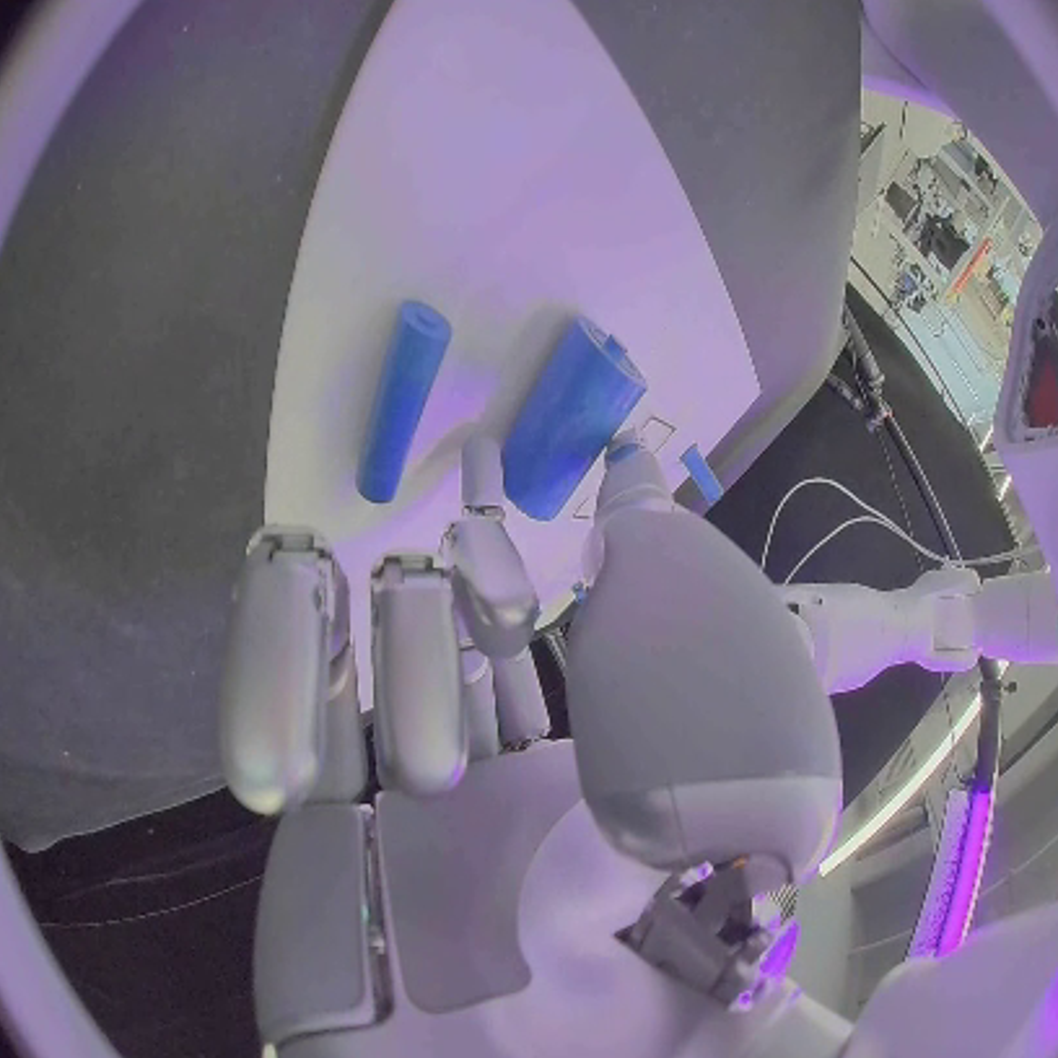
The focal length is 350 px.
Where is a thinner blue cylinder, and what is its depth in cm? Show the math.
Location: (403, 398)
Edges: (377, 500), (428, 307)
Size in the image = sqrt((428 - 377)**2 + (500 - 307)**2) = 200 px
True size ~ 4.9 cm
Distance = focal length * true size / size in the image = 350 * 4.9 / 200 = 8.6 cm
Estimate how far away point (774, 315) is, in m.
0.213
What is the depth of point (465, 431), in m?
0.125
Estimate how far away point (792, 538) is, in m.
0.655
